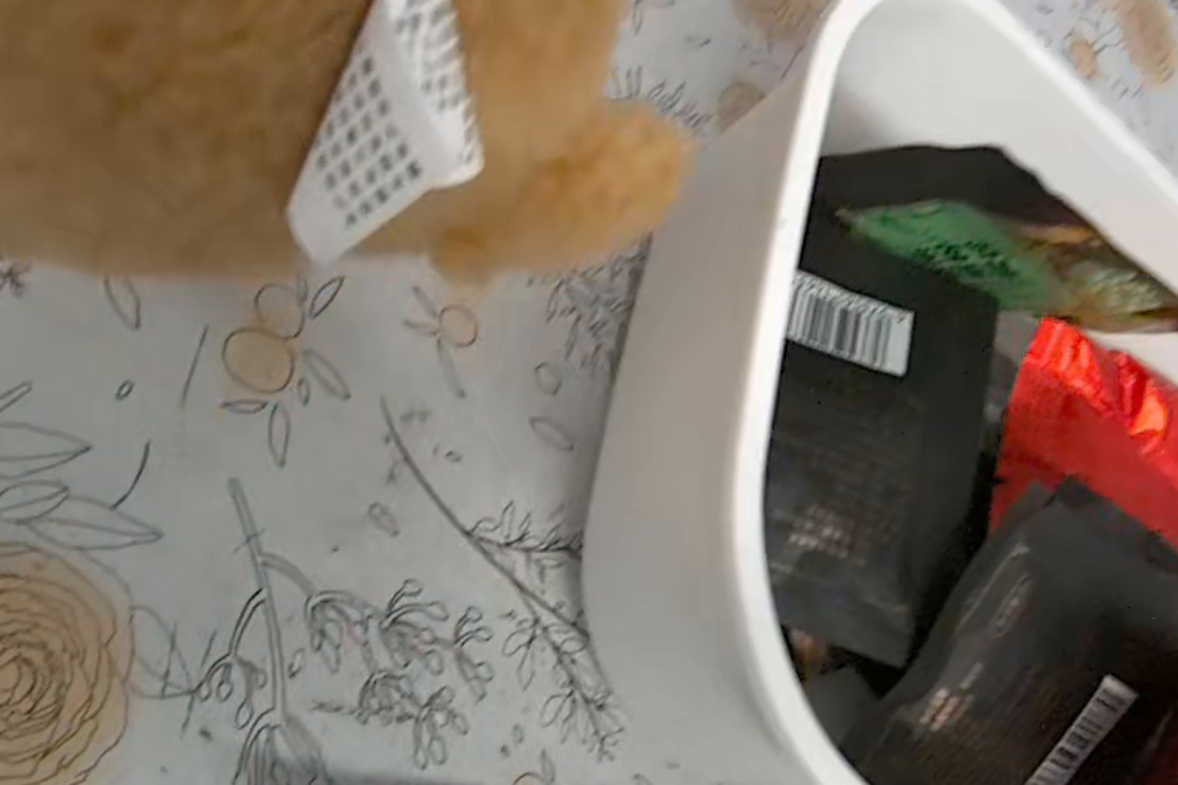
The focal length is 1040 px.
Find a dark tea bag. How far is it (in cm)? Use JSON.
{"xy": [866, 492], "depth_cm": 22.0}
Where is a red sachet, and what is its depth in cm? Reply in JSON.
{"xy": [1112, 427], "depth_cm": 25.1}
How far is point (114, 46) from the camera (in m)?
0.104
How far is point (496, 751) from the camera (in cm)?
20.2
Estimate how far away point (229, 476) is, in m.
0.181
